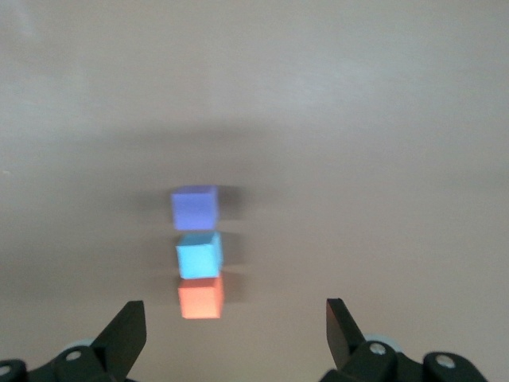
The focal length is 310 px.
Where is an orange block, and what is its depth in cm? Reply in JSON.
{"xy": [200, 294], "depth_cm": 53.1}
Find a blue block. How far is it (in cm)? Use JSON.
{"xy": [195, 203], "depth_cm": 48.3}
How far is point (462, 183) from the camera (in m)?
0.518
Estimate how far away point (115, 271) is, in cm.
59.2
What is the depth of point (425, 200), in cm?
52.9
